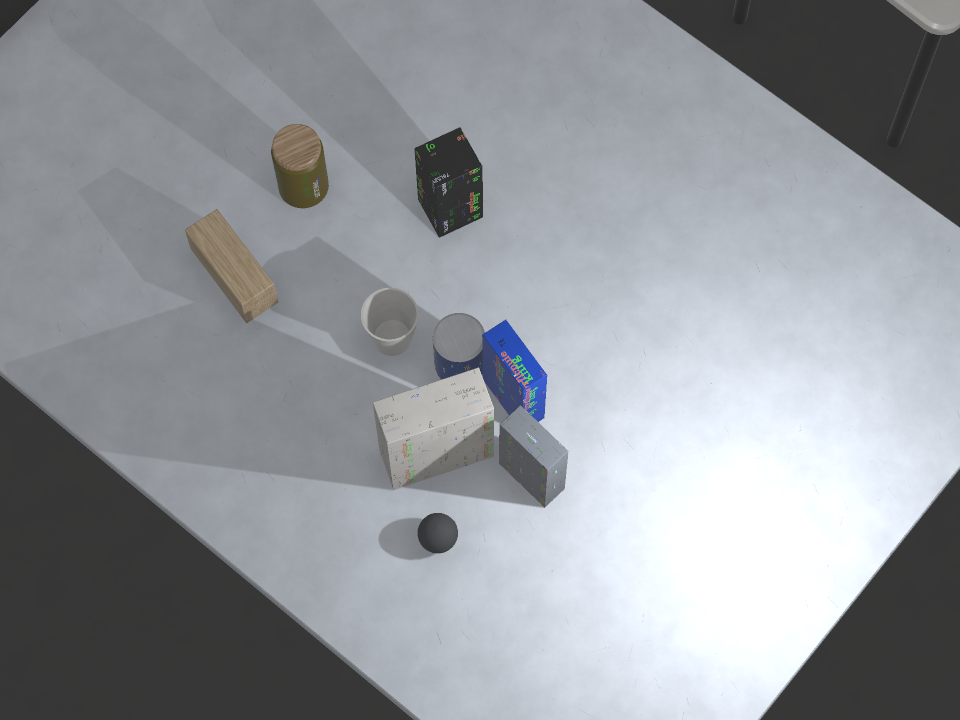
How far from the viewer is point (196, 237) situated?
3274 millimetres

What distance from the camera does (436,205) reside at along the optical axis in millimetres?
3249

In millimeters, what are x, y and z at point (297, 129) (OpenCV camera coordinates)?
(-262, -331, 3257)

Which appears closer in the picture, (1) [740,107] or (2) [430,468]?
(2) [430,468]

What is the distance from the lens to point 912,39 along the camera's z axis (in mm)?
4308

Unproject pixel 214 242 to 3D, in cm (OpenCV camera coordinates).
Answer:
(-38.3, -16.9, 327.1)

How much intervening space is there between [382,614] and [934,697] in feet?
3.859

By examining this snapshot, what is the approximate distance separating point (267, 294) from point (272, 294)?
0.043 ft

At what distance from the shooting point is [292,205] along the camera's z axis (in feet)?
11.023

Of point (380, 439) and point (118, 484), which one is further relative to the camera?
point (118, 484)

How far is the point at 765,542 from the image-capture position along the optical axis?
3184mm

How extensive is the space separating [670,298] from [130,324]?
0.788m

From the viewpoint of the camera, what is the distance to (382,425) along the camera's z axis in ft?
9.937

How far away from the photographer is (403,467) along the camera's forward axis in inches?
123.41

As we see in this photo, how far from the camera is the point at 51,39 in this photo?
3.470m

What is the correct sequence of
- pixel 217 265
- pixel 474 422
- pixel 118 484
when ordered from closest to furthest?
1. pixel 474 422
2. pixel 217 265
3. pixel 118 484

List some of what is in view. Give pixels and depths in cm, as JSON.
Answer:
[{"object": "box", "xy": [449, 182], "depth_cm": 319.2}, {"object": "cup", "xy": [390, 320], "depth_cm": 330.1}]

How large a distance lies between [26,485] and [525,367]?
127.6 cm
